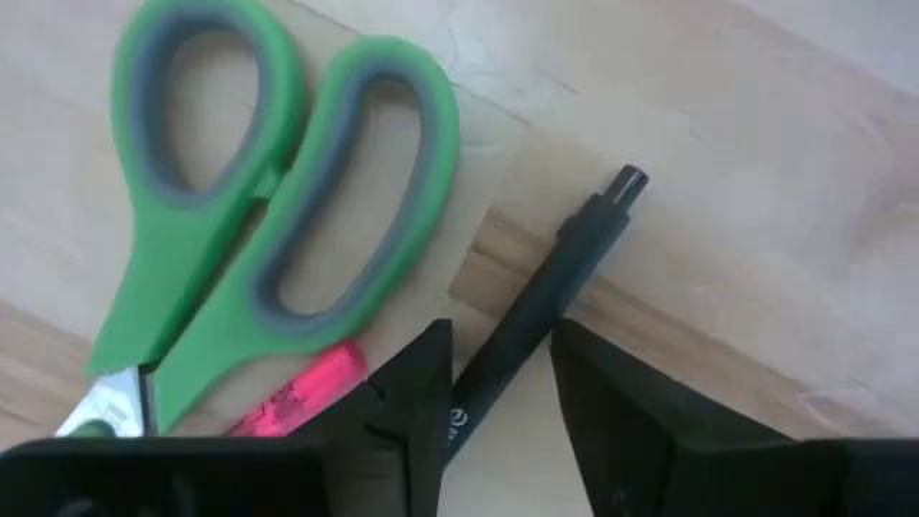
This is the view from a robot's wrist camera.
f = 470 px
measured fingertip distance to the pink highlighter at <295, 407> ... 2 in
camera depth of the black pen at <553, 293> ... 4 in
